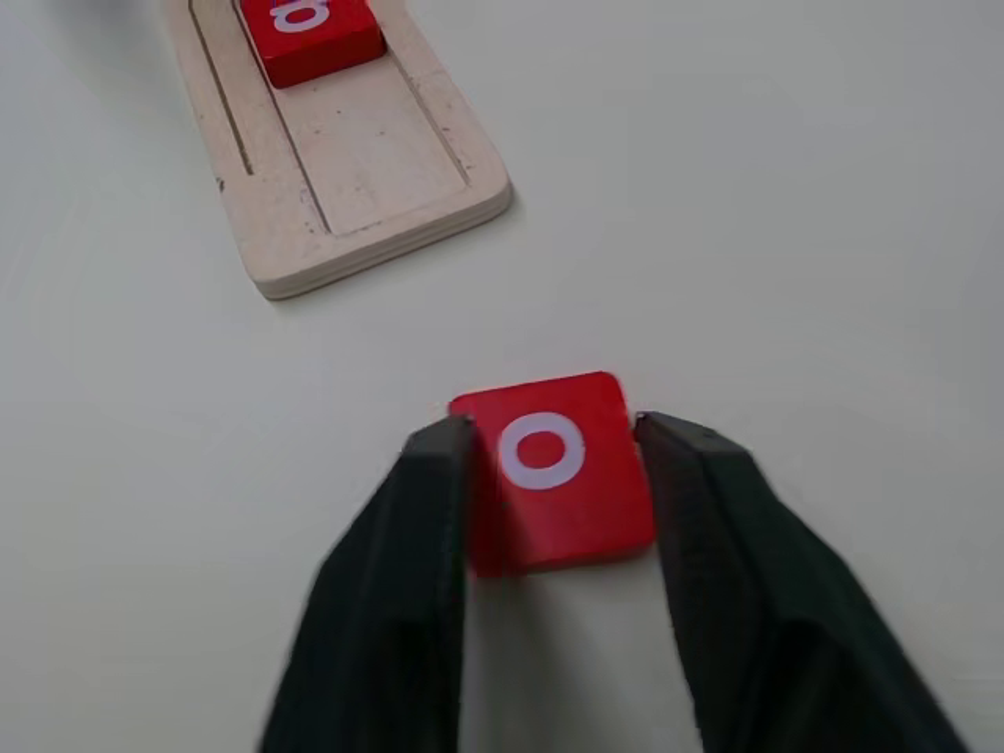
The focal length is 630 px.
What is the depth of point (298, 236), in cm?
12.7
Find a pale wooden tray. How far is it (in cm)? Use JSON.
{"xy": [350, 168], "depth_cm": 13.6}
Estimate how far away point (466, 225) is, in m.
0.133
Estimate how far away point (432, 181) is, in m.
0.134
